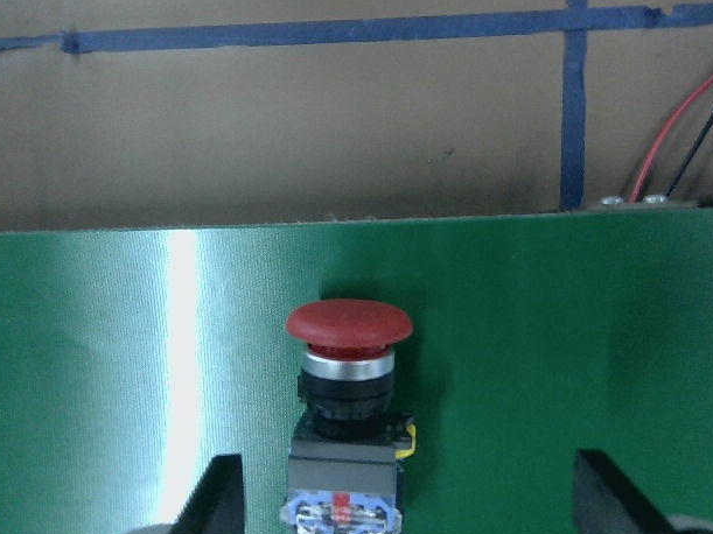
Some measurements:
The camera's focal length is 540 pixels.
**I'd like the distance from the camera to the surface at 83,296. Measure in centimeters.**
approx. 20.2 cm

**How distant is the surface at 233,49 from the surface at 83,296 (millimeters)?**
approx. 134 mm

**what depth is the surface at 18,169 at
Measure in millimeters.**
approx. 272 mm

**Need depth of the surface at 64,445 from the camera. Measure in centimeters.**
approx. 20.7 cm

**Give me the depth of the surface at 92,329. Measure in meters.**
approx. 0.203 m

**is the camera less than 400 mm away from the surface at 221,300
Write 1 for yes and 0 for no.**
1

